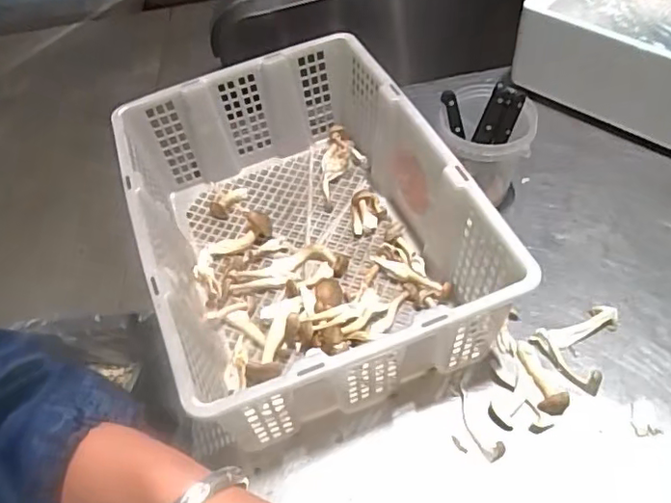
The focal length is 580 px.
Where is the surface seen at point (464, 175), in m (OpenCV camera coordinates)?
(0.140, -0.083, 0.646)

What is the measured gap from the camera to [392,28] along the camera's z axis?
139.6 centimetres

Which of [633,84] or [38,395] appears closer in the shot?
[38,395]

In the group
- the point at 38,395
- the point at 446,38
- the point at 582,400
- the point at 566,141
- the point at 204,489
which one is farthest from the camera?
the point at 446,38

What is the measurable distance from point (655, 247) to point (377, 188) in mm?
377

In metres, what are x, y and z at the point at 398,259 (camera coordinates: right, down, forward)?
(0.082, 0.011, 0.772)

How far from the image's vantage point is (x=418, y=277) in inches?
29.38

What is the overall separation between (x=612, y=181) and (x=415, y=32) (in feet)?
2.41

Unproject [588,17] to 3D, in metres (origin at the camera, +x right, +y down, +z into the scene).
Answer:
(0.371, -0.344, 0.877)

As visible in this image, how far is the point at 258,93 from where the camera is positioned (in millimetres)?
856

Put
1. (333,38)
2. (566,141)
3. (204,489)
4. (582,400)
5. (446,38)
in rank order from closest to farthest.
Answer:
1. (204,489)
2. (582,400)
3. (333,38)
4. (566,141)
5. (446,38)

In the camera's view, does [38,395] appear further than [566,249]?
No

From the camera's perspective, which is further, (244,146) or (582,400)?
(244,146)

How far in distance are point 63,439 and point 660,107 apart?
877 millimetres

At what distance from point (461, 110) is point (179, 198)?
1.445 feet

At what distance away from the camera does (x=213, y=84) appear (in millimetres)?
816

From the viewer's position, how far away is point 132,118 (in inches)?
31.64

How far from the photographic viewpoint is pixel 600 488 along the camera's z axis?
23.54 inches

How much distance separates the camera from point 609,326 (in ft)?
2.33

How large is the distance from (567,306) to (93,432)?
583 mm

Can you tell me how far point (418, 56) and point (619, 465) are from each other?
1142 mm

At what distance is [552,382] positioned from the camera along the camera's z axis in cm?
66.1

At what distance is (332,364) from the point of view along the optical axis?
20.45 inches
